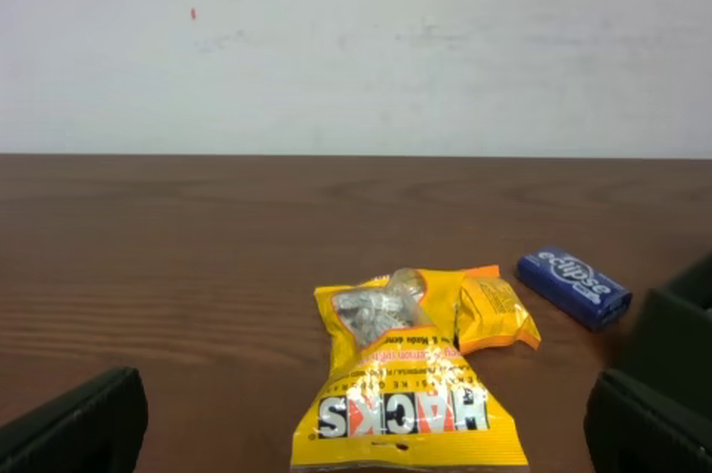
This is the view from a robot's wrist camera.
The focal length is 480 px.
Query: Sideways distance, fingertips to the yellow packet at <406, 413> in cm?
Result: right by 2.3 centimeters
Query: gripper has to go right for the blue wrapper at <560, 277>? Answer yes or no.
Result: yes
Query: How much more must the gripper move forward for its fingers to be level with the blue wrapper at <560, 277> in cm?
Result: 23.4 centimeters
